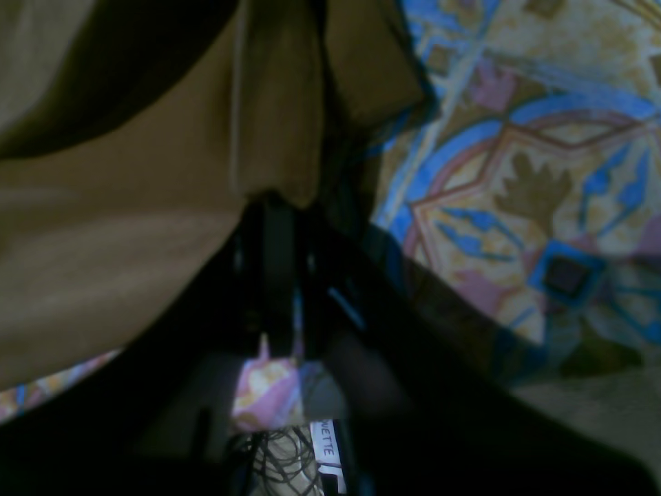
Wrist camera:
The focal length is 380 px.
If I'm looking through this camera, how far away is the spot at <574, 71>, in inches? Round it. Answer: 4 in
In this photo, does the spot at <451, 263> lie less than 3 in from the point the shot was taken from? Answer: nope
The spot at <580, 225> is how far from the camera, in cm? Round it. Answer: 10 cm
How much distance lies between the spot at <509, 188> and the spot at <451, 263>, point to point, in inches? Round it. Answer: 1 in
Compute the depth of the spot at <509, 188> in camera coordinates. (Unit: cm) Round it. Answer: 10 cm
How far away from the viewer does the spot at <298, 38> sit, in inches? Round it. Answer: 4 in
